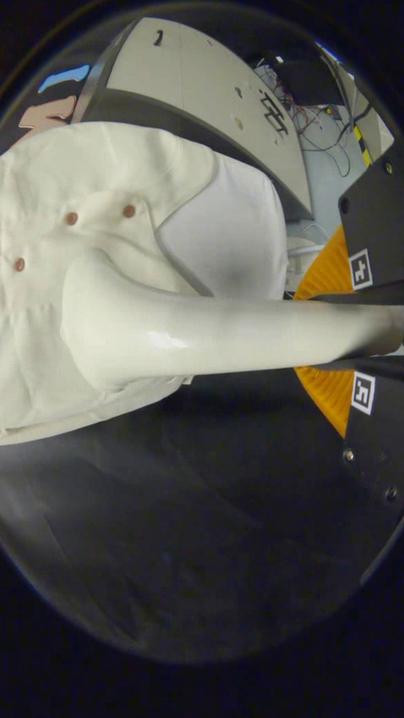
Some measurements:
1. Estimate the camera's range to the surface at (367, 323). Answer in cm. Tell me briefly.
It's roughly 8.3 centimetres from the lens.
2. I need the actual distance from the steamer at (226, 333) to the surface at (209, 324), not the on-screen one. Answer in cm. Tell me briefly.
Estimated: 0.9 centimetres.
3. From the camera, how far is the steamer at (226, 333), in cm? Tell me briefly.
9.1 centimetres, roughly.
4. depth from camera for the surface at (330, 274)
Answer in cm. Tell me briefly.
That's 8.5 centimetres.
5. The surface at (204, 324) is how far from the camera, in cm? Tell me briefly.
9.1 centimetres from the camera.
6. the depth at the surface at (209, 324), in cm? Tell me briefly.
The surface at (209, 324) sits about 9.1 centimetres away.
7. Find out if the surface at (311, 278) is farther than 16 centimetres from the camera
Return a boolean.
False
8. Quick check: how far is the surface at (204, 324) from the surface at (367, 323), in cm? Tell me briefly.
It's about 9.4 centimetres.
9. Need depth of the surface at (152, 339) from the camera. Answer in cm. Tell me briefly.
I'd estimate 9.3 centimetres.
